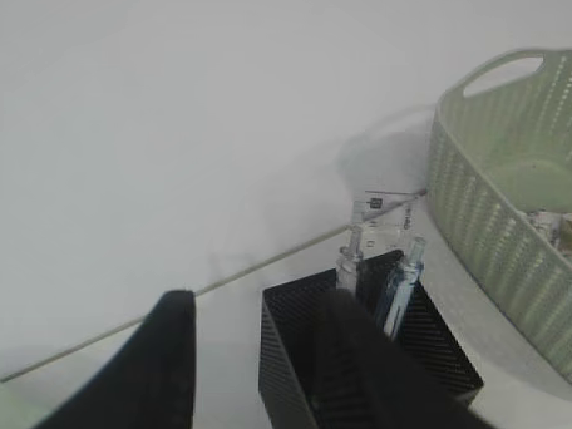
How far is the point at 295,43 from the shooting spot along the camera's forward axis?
22.28 inches

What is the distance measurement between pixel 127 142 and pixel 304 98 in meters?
0.153

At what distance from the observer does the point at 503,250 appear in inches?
14.17

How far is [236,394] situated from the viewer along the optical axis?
0.366 metres

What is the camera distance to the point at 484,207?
14.14 inches

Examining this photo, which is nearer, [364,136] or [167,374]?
[167,374]

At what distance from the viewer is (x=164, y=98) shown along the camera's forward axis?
0.512 metres

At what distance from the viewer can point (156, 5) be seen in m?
0.592

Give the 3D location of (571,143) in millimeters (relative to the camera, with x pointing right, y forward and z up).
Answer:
(208, 468, 53)

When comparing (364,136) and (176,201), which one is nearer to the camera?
(176,201)

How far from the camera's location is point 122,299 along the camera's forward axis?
1.303 feet

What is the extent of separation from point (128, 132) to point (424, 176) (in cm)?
23.4

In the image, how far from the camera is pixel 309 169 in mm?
472

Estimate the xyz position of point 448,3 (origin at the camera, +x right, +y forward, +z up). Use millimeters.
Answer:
(161, 615, 211)

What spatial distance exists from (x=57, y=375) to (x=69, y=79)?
0.270m

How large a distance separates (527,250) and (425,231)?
0.107 metres

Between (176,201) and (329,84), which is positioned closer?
(176,201)
